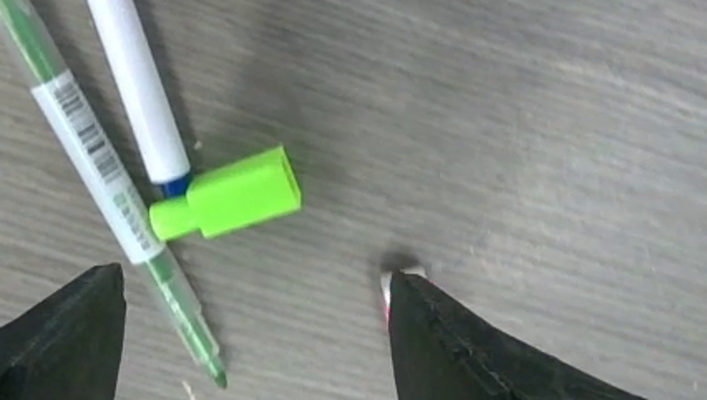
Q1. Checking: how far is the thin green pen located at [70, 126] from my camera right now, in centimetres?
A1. About 15.6 cm from the camera.

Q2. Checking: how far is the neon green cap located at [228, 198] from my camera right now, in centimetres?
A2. About 16.3 cm from the camera.

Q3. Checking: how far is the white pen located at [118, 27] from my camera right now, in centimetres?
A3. About 15.0 cm from the camera.

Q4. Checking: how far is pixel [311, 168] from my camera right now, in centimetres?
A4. About 17.3 cm from the camera.

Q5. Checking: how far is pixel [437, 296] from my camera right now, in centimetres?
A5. About 13.1 cm from the camera.

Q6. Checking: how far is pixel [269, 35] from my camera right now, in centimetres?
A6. About 16.0 cm from the camera.

